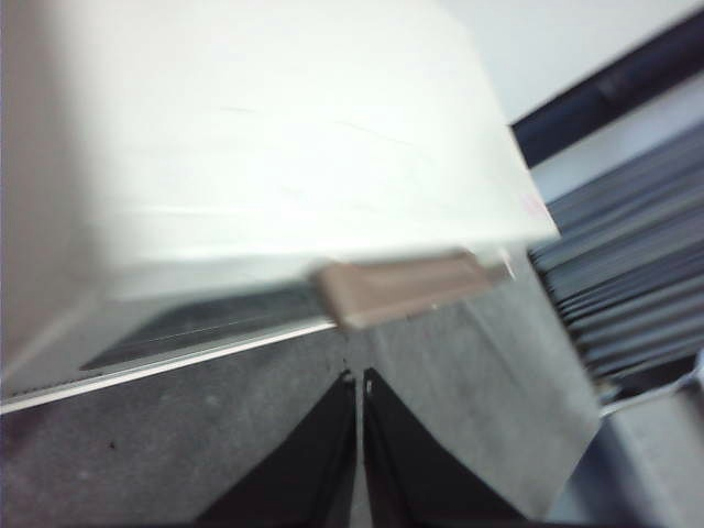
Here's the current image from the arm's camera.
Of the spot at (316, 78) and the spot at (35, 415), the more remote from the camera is the spot at (35, 415).
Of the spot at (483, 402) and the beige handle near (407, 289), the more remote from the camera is the spot at (483, 402).
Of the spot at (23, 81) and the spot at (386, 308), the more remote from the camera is the spot at (386, 308).
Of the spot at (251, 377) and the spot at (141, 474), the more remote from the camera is the spot at (251, 377).
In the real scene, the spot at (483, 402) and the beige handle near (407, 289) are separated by 44.9 centimeters, point to point.
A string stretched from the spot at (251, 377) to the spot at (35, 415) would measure 14.3 centimeters.
